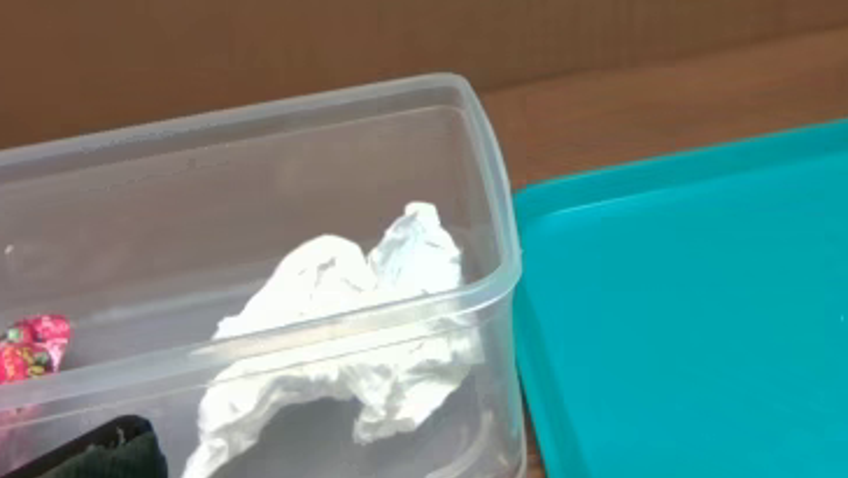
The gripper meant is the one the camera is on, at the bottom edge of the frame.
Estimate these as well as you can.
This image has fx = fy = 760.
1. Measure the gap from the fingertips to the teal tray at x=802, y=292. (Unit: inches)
The gap is 11.9 inches.
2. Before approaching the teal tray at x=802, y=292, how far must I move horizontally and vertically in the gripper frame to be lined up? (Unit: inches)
Go 5.2 inches right and 5.2 inches down.
